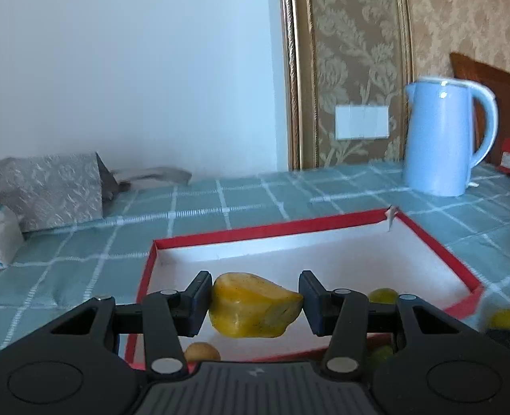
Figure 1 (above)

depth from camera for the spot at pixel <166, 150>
75.5 cm
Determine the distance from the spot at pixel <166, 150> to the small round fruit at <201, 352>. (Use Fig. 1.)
64.6 cm
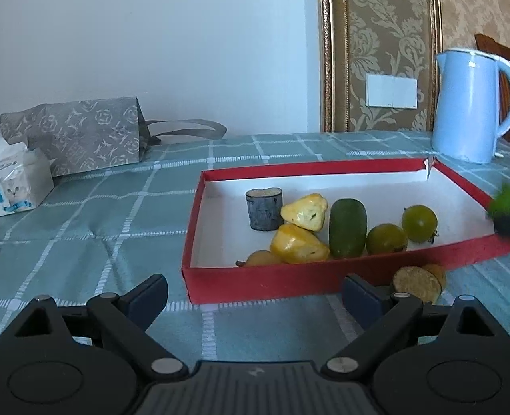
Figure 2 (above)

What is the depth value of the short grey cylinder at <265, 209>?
27.4 cm
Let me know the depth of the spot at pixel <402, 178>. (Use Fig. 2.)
37.1 cm
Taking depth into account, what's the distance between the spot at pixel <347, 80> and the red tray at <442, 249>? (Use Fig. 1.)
56.8 cm
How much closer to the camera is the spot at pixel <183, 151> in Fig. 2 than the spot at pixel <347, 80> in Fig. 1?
15.1 cm
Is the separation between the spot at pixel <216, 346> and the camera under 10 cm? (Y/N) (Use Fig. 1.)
N
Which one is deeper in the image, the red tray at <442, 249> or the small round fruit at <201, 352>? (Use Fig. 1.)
the red tray
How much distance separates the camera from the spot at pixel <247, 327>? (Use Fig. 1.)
12.3 cm
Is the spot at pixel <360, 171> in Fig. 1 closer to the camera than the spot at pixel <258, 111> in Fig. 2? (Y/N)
Y
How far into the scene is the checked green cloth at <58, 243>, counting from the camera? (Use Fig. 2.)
27.1 cm
